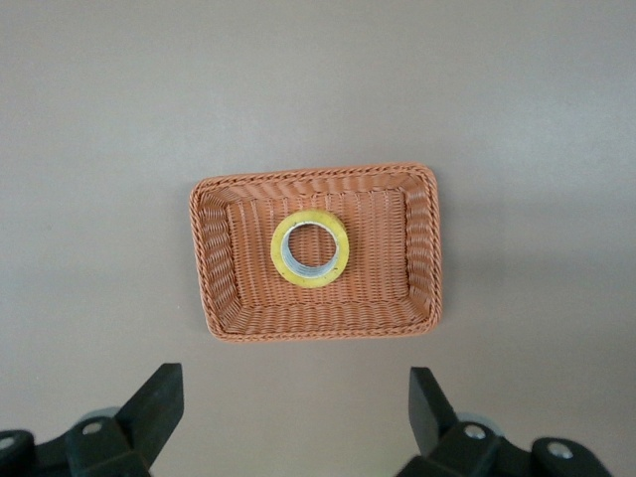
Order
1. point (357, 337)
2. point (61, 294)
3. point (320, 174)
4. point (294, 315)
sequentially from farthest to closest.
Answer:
1. point (61, 294)
2. point (294, 315)
3. point (357, 337)
4. point (320, 174)

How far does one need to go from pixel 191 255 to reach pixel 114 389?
0.284 metres

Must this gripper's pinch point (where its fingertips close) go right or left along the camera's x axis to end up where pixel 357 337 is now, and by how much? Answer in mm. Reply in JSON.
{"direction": "right", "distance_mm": 63}

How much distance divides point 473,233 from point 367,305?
0.198 m

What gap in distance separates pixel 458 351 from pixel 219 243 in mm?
418

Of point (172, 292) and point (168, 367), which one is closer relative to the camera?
point (168, 367)

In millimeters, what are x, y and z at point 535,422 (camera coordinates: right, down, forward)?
(355, 298, 632)

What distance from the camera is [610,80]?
541mm

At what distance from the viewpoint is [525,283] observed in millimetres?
596

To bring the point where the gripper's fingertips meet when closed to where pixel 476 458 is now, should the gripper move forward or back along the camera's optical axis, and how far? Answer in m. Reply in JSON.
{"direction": "back", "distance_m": 0.071}

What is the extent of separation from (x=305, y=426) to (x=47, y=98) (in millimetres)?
675

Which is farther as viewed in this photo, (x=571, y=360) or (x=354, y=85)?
(x=571, y=360)

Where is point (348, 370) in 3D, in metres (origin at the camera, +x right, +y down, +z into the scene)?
(0.045, 0.211, 0.638)

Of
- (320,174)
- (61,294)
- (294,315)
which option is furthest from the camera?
(61,294)

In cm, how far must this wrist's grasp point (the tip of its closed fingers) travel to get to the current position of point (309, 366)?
49.8

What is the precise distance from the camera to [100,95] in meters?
0.587

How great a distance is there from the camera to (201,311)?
636 millimetres

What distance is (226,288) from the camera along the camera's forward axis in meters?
0.602

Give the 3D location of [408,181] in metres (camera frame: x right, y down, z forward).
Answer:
(0.123, -0.086, 0.541)

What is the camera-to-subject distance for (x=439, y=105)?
560 millimetres

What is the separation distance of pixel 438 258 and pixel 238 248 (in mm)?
306

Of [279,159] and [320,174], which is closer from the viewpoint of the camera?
[320,174]

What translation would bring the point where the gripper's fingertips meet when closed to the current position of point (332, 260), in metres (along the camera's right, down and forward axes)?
(0.027, -0.035, 0.413)

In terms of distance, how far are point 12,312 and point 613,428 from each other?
40.38 inches

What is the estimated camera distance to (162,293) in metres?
0.635

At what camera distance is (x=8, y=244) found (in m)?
0.636

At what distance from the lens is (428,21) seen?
54.3cm
